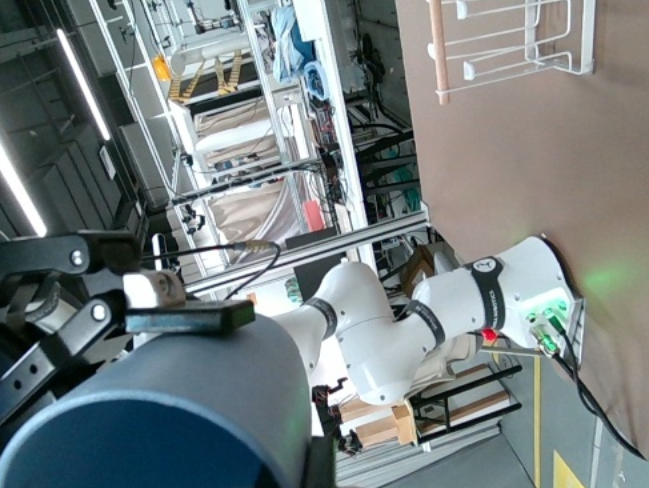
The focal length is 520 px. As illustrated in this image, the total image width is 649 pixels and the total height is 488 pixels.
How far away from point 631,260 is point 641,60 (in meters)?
0.259

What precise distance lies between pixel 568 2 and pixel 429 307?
47.5 centimetres

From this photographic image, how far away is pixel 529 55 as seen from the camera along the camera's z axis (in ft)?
2.552

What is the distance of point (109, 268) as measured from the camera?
0.672 feet

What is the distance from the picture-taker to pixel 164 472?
0.555ft

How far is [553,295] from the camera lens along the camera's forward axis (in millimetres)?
835

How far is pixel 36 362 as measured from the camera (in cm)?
20.2

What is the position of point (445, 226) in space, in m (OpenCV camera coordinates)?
(0.341, -0.049, 1.453)

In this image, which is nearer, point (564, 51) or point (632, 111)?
point (632, 111)

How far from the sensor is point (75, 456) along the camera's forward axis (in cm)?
14.5

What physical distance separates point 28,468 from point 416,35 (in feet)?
4.259

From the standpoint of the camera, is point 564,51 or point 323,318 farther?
point 323,318

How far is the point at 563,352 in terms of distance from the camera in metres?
0.870

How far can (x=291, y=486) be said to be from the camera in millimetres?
120

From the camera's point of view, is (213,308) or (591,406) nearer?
(213,308)

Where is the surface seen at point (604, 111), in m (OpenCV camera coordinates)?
(0.360, -0.170, 0.664)

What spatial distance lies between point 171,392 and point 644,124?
2.151 feet
